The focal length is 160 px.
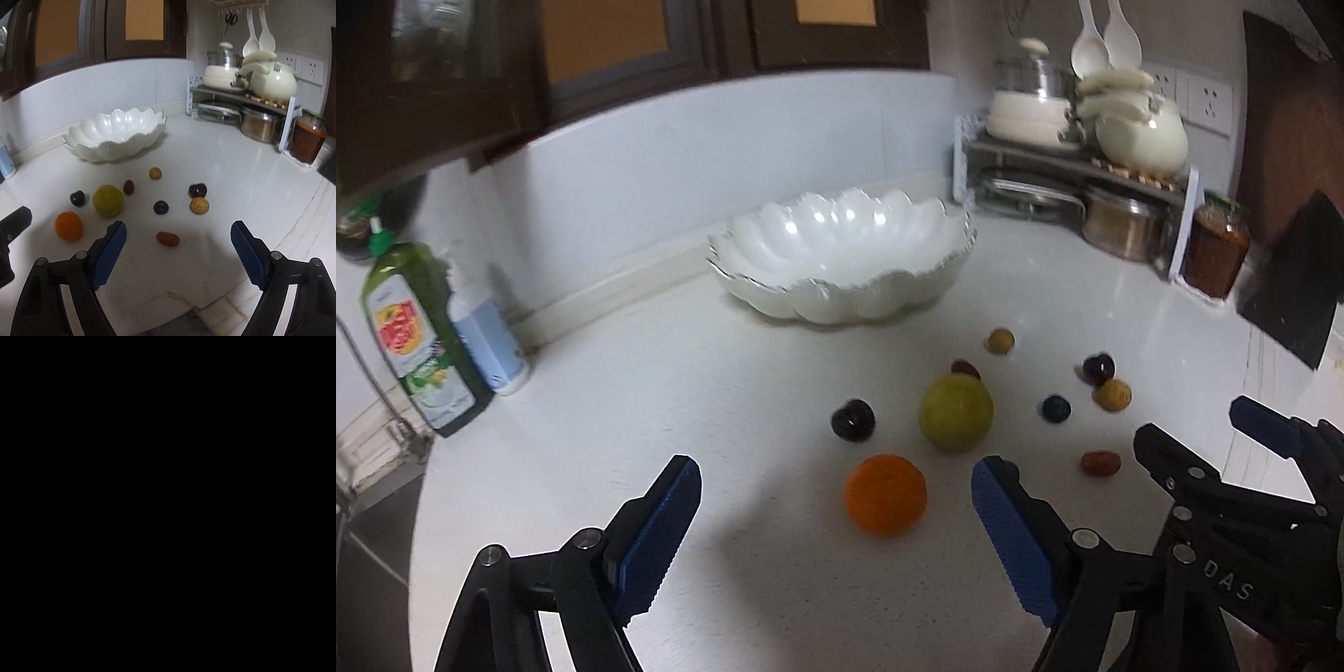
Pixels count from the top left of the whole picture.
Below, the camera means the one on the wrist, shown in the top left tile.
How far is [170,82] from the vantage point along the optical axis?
582mm

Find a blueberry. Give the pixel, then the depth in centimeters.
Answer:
[161, 207], 22.6 centimeters

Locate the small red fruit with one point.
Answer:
(168, 238)

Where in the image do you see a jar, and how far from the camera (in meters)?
[307,140], 0.295 meters

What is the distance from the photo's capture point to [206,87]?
515 mm

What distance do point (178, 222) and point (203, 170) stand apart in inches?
5.39

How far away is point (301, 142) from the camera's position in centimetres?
31.5

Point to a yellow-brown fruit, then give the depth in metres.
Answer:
[199,206], 0.217 metres

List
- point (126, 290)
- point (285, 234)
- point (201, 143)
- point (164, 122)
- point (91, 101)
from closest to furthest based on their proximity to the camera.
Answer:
1. point (126, 290)
2. point (285, 234)
3. point (164, 122)
4. point (201, 143)
5. point (91, 101)

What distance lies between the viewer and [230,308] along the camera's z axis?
0.109 meters

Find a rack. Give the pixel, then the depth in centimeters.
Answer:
[287,121], 30.9 centimeters

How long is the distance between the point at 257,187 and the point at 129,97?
1.674 feet

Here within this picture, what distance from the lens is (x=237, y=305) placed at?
0.362 ft

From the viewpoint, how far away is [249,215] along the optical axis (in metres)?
0.215

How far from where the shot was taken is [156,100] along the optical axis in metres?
0.598

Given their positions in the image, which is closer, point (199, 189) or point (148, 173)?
point (199, 189)

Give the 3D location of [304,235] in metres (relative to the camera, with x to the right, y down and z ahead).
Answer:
(0.214, 0.103, 0.165)

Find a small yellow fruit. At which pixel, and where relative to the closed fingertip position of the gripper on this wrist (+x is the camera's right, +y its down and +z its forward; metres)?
[154, 173], offset (-0.033, -0.035, 0.166)

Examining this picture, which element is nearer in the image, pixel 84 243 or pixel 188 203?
pixel 84 243

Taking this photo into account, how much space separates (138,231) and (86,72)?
51.7 cm

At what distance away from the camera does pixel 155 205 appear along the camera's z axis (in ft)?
0.759

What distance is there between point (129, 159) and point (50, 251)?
0.850ft

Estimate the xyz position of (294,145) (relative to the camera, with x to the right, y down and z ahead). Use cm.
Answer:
(35.4, -6.9, 34.4)
